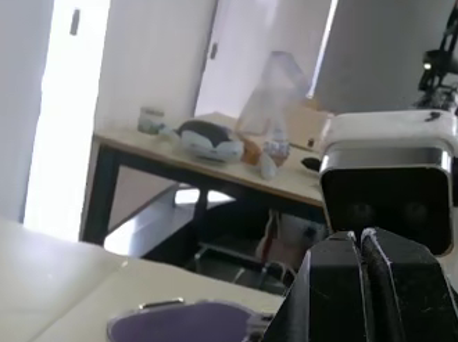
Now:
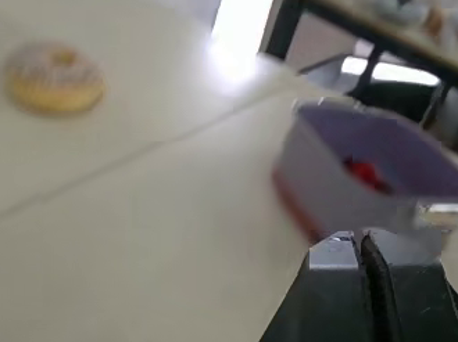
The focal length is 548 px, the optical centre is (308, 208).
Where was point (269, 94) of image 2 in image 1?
[90, 290]
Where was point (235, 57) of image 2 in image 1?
[45, 252]
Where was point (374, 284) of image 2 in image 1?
on the gripper
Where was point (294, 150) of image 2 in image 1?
out of view
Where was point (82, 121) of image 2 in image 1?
out of view
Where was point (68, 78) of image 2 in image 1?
out of view
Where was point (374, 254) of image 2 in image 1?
on the gripper
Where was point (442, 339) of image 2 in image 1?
on the gripper
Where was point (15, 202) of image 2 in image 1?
out of view
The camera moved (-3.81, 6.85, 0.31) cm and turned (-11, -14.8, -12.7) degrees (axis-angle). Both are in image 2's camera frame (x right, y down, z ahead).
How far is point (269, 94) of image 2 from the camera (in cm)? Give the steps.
In image 1: (90, 290)
Lens distortion: small
Corrected for the turn = (90, 290) rotated by (11, 14.8, 12.7) degrees = (241, 151)
Disparity in y = 151 - 94 = 57 px
Pixels from centre = 151 - 208 = -57 px
Depth = (focal length · move down - pixels from centre · move ahead) / disparity = (548 · 6.85 - (-57) · 0.31) / 57 = (3753.8 - (-17.67)) / 57 = 3771.47 / 57 = 66.2 cm
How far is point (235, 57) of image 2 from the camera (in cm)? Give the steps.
In image 1: (45, 252)
Lens distortion: small
Corrected for the turn = (45, 252) rotated by (11, 14.8, 12.7) degrees = (209, 108)
Disparity in y = 108 - 57 = 51 px
Pixels from centre = 108 - 208 = -100 px
Depth = (focal length · move down - pixels from centre · move ahead) / disparity = (548 · 6.85 - (-100) · 0.31) / 51 = (3753.8 - (-31)) / 51 = 3784.8 / 51 = 74.2 cm
